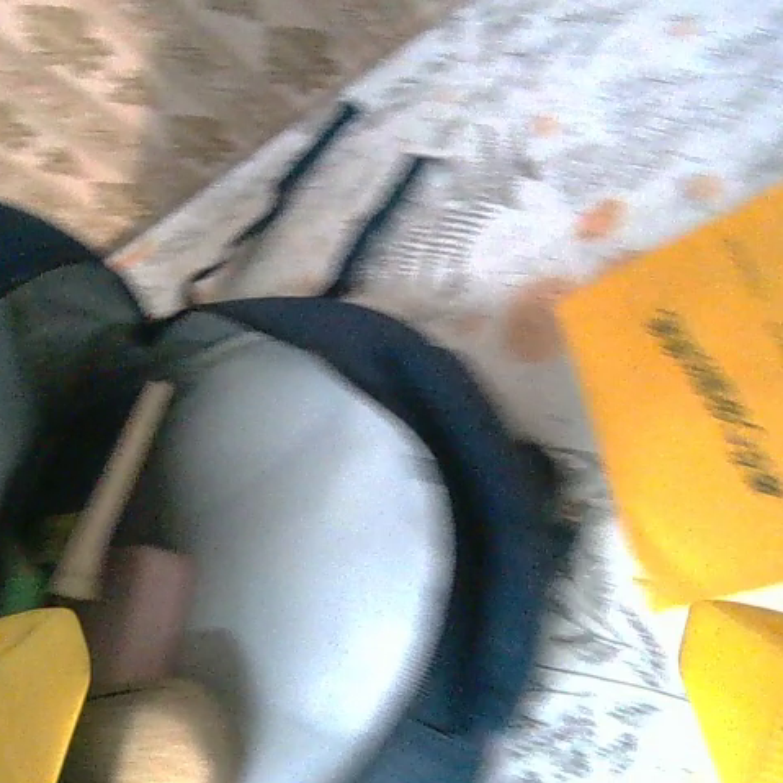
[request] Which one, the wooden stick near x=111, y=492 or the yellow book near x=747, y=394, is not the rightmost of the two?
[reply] the wooden stick
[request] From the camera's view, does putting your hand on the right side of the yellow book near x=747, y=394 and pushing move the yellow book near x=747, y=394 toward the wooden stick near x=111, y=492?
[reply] yes
